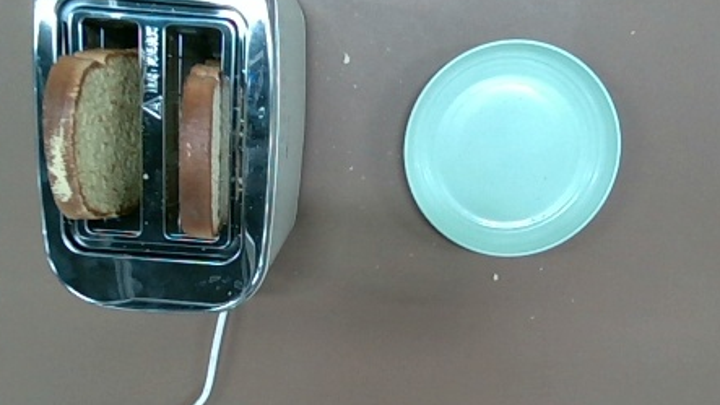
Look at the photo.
To drag the mint-green plate located at x=512, y=130 toward the middle of the image, which side of it do you hold, right or left?
left

If the camera pans right, will the mint-green plate located at x=512, y=130 drift toward the middle of the frame?
yes

